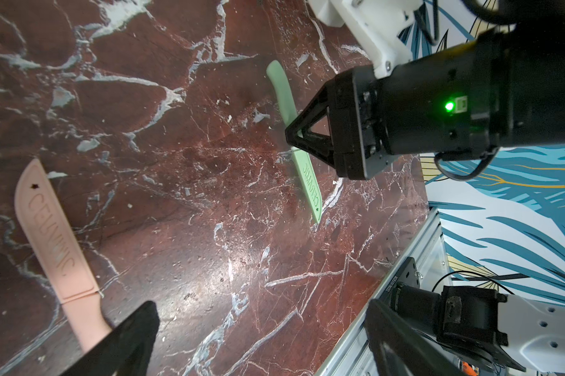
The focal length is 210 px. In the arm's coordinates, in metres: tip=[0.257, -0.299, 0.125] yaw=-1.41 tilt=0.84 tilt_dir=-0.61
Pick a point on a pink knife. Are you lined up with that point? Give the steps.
Pink knife: at (56, 242)
Where the gripper would land if it went straight down: (182, 262)
Error right in the image ~ -0.080 m
Error up in the image ~ 0.023 m
Image right, in the arm's axes = (cos(yaw), sin(yaw)) = (cos(-1.41), sin(-1.41)) = (0.160, -0.987)
Image up, in the arm's axes = (-sin(yaw), cos(yaw)) = (0.987, 0.160)
Move = error right * image right + error up * image up = -0.080 * (0.160, -0.987) + 0.023 * (0.987, 0.160) = (0.010, 0.083) m
New position = tip + move = (0.257, -0.299) + (0.010, 0.083) = (0.267, -0.216) m
Length of the move = sqrt(0.010**2 + 0.083**2) = 0.084 m
Lined up (within 0.02 m)? 0.084 >= 0.02, so no
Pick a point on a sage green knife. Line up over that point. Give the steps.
Sage green knife: at (307, 178)
Where the gripper would land if it went straight down: (182, 262)
Error right in the image ~ 0.139 m
Error up in the image ~ 0.076 m
Image right, in the arm's axes = (cos(yaw), sin(yaw)) = (cos(-1.41), sin(-1.41)) = (0.160, -0.987)
Image up, in the arm's axes = (-sin(yaw), cos(yaw)) = (0.987, 0.160)
Move = error right * image right + error up * image up = 0.139 * (0.160, -0.987) + 0.076 * (0.987, 0.160) = (0.097, -0.125) m
New position = tip + move = (0.257, -0.299) + (0.097, -0.125) = (0.354, -0.424) m
Length of the move = sqrt(0.097**2 + (-0.125)**2) = 0.158 m
Lined up before the move (within 0.02 m)? 0.158 >= 0.02, so no
